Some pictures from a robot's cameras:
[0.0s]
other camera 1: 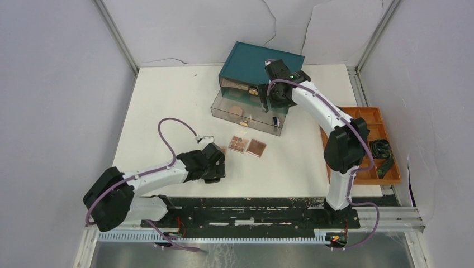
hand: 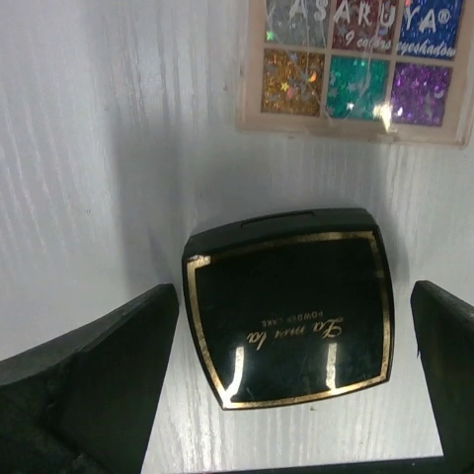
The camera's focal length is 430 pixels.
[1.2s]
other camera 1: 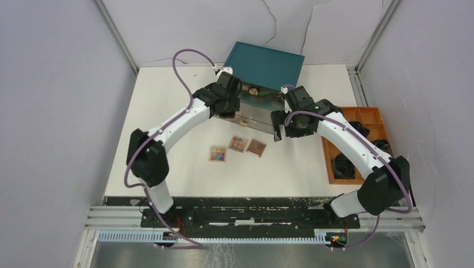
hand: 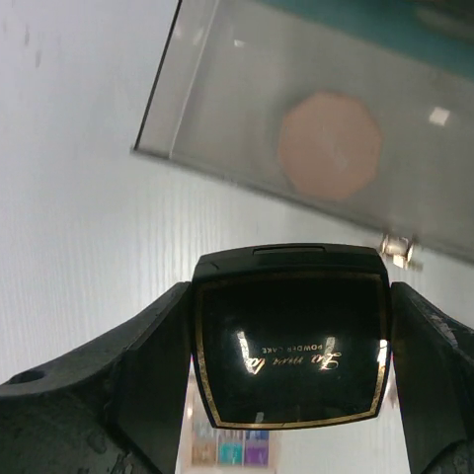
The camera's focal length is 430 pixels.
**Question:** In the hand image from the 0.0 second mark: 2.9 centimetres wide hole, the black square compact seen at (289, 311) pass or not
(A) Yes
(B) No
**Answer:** (B)

